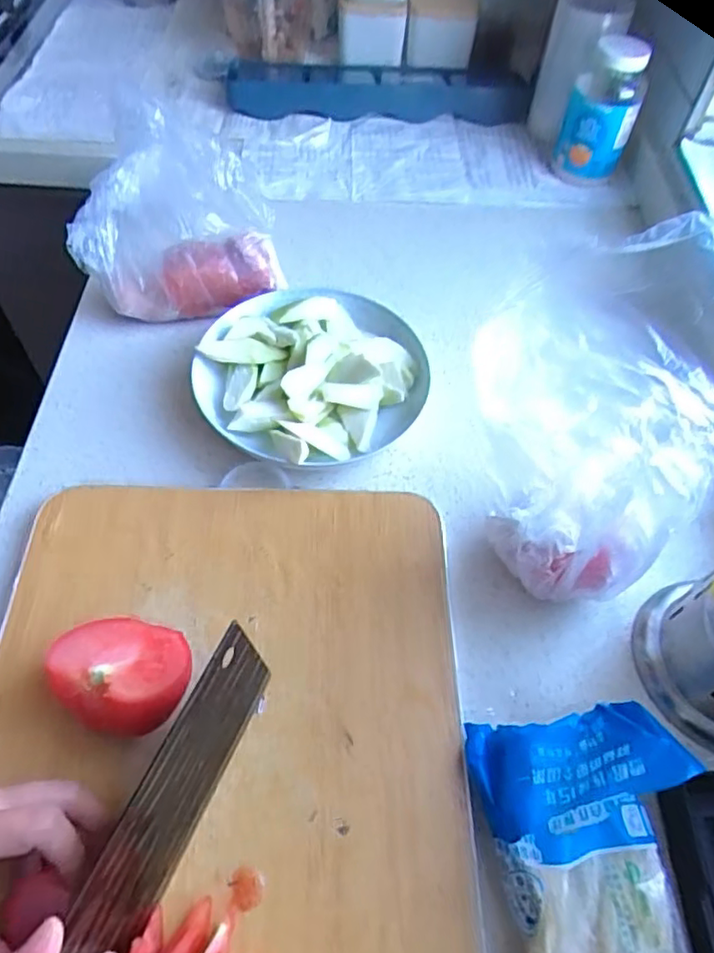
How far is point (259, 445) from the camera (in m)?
0.518
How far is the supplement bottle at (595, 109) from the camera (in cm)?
72.7
